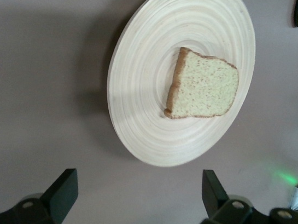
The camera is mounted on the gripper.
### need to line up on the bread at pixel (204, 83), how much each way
right 0.099 metres, then up 0.075 metres

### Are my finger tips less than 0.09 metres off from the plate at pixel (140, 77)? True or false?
false

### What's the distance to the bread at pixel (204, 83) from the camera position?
0.371 metres

